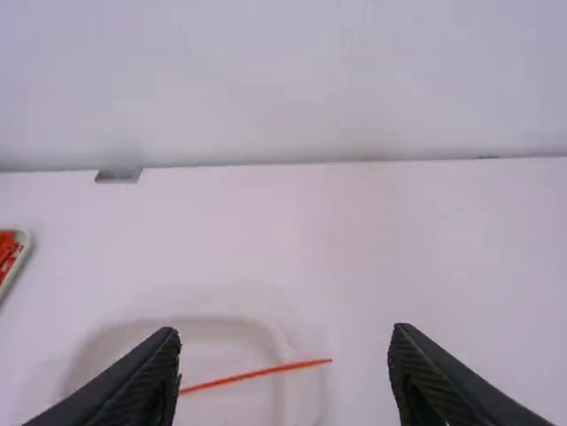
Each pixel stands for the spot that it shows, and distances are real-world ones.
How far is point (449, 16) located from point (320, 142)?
0.22m

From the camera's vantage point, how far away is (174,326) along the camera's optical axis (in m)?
0.33

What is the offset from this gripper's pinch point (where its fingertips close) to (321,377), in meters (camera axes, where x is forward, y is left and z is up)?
(0.220, -0.033, -0.111)

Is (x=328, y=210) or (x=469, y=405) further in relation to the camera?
(x=328, y=210)

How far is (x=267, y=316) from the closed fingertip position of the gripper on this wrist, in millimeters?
272

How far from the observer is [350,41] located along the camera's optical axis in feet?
1.39

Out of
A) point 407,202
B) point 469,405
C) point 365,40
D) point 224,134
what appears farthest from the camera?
point 224,134

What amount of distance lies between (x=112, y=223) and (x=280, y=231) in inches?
8.67

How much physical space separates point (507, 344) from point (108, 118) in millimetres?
556

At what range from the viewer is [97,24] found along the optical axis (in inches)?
15.88

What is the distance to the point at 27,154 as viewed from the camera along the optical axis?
1.725 ft

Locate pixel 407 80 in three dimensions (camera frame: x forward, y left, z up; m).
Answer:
(0.460, -0.163, 0.182)

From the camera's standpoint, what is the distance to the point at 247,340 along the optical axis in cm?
32.9

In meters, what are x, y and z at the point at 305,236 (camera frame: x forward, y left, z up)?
(0.432, -0.025, -0.024)

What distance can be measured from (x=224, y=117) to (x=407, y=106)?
0.26 metres

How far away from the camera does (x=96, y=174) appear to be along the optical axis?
52.2 cm

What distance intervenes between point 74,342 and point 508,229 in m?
0.51

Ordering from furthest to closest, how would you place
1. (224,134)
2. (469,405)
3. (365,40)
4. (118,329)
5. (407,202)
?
(224,134) > (407,202) > (365,40) > (118,329) > (469,405)

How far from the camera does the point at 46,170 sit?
54.6 cm

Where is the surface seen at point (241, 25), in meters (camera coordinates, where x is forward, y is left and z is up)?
(0.409, 0.051, 0.227)

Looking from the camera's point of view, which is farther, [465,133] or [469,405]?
[465,133]

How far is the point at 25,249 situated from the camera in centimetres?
40.8

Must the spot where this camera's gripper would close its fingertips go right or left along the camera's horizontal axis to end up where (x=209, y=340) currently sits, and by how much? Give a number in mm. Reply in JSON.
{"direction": "left", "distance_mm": 73}

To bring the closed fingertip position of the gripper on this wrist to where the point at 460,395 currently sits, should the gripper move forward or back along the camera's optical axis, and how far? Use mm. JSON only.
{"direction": "back", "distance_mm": 36}

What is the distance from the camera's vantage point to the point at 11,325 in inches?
13.98

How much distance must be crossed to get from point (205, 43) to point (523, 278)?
46.0 centimetres

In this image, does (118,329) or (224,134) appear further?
(224,134)
